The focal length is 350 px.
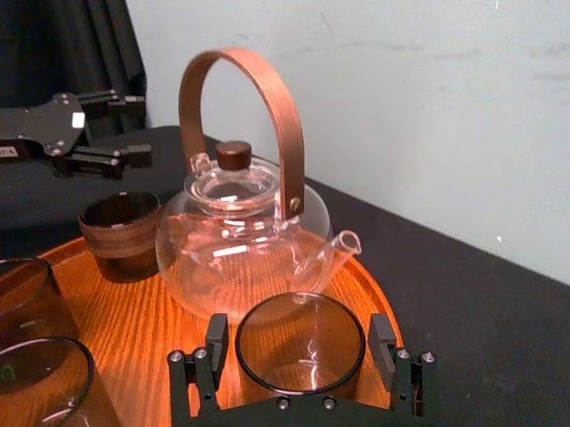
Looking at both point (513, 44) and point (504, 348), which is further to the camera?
point (513, 44)

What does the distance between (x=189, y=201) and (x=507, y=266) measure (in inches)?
11.73

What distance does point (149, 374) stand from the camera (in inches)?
9.25

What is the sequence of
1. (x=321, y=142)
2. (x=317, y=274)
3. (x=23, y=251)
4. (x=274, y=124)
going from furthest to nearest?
(x=321, y=142) → (x=23, y=251) → (x=317, y=274) → (x=274, y=124)

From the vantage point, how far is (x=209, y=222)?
0.254 meters

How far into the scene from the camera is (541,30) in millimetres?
268

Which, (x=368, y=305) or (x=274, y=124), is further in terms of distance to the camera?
(x=368, y=305)

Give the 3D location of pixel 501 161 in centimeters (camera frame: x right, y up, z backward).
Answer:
(19.9, 5.3, -32.2)

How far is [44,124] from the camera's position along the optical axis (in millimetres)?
299

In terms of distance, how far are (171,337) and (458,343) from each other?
212 mm

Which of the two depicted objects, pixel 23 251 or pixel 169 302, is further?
pixel 23 251

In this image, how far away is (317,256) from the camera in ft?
0.793

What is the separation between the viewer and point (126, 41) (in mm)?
891

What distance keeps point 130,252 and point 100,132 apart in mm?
835

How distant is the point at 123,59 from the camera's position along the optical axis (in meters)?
0.912

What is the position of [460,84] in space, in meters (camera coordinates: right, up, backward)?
(0.163, 0.127, -0.327)

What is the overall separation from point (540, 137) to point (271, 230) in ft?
0.792

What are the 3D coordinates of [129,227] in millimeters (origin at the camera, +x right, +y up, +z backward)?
(-132, -7, -293)

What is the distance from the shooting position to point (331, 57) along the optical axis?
1.422 ft

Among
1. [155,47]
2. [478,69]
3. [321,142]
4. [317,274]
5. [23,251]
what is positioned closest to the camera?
[317,274]

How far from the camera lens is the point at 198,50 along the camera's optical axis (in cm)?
68.4

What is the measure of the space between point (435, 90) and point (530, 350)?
24.5cm

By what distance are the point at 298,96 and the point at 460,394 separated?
1.361 feet
